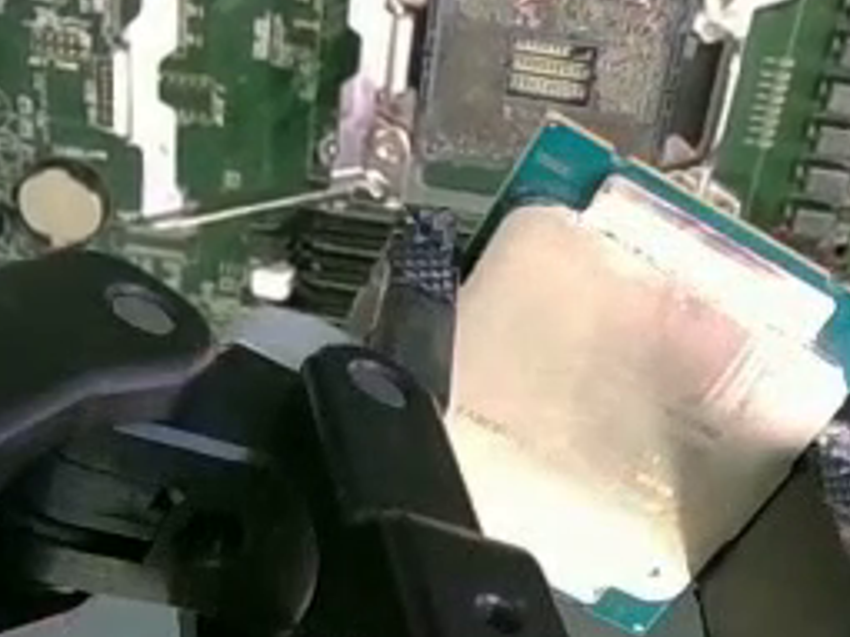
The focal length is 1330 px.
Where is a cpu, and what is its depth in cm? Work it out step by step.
Pixel: (688, 415)
Opposite edges: (461, 290), (779, 485)
Size in the image = sqrt((779 - 461)**2 + (485 - 290)**2) = 373 px
Physical size ~ 4.2 cm
Distance from the camera = focal length * physical size / size in the image = 1330 * 4.2 / 373 = 15.0 cm
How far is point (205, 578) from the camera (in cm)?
10.8
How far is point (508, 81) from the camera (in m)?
0.305
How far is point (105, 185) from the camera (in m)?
0.324
